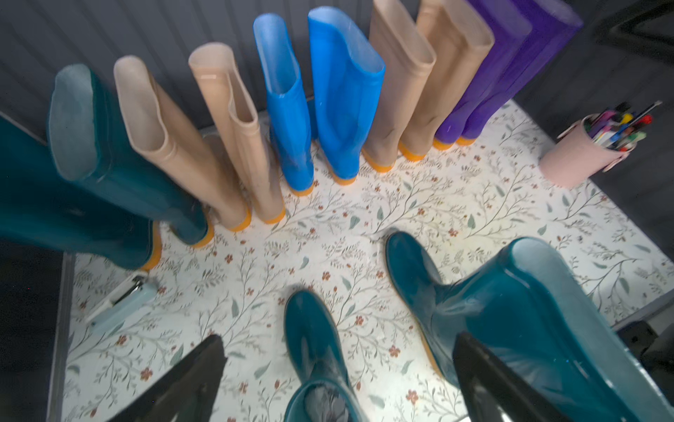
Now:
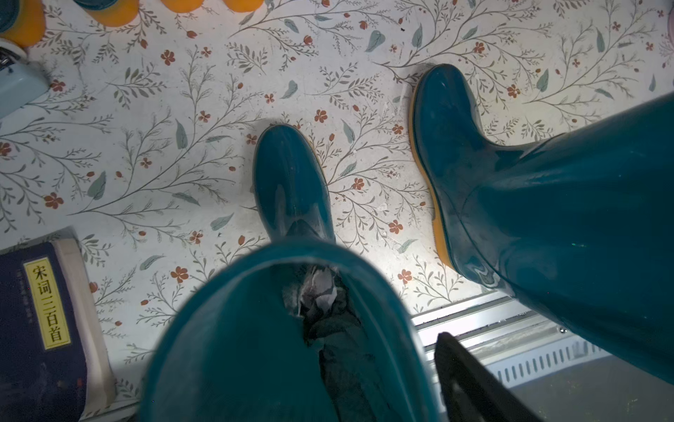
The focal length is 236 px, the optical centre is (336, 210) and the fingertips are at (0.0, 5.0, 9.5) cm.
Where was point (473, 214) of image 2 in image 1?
[438, 334]
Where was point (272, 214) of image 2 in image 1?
[299, 360]
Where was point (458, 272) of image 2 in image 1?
[452, 384]
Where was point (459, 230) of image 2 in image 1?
[437, 348]
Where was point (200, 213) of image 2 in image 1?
[247, 365]
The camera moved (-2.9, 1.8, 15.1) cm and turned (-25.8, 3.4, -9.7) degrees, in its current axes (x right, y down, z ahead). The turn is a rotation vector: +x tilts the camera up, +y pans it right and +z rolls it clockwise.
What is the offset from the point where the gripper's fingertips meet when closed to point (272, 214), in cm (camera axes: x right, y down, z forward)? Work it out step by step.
In image 1: (299, 360)
Lens distortion: small, but non-square pixels can throw off triangulation
Depth ≈ 25.5 cm
Right of the camera = (x - centre x) · depth / focal length = (272 - 336) · 25.5 / 236 = -6.9 cm
Down from the camera = (y - centre y) · depth / focal length = (214 - 210) · 25.5 / 236 = 0.4 cm
From the fingertips = (right, down, depth) - fingertips = (-6.9, 0.4, 25.5) - (0.0, 5.0, 9.5) = (-6.9, -4.6, 16.0) cm
Would closing now pinch that exact spot? no
